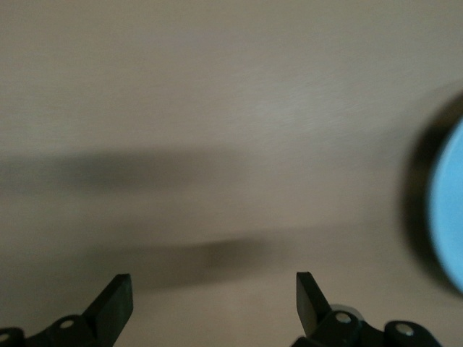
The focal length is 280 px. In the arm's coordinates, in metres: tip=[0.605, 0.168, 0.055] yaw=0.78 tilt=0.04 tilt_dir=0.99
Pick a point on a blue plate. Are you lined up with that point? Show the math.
Blue plate: pixel (445, 189)
Spot straight below the gripper: (215, 241)
Gap right in the image ≈ 0.187 m
Gap up in the image ≈ 0.038 m
Image right, in the arm's axes = (cos(yaw), sin(yaw)) = (cos(0.78), sin(0.78)) = (0.711, 0.703)
Image up, in the arm's axes = (-sin(yaw), cos(yaw)) = (-0.703, 0.711)
Move = gap right * image right + gap up * image up = 0.187 * (0.711, 0.703) + 0.038 * (-0.703, 0.711) = (0.106, 0.158) m
Goal = tip + move = (0.605, 0.168) + (0.106, 0.158) = (0.711, 0.326) m
Distance to move = sqrt(0.106^2 + 0.158^2) = 0.190 m
Lined up (within 0.02 m)? 0.190 >= 0.02, so no
